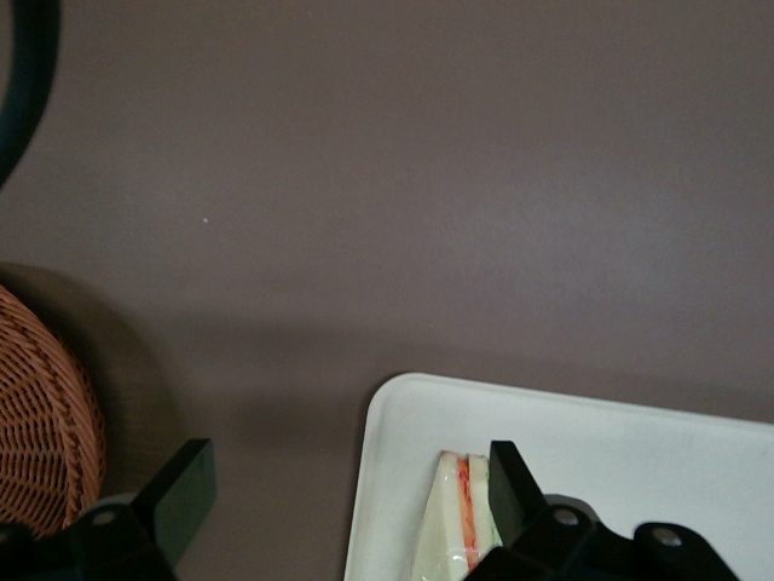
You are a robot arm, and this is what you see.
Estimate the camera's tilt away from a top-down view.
3 deg

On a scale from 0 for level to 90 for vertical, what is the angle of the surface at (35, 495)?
1 deg

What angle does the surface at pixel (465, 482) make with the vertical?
45 deg

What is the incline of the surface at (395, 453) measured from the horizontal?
1 deg

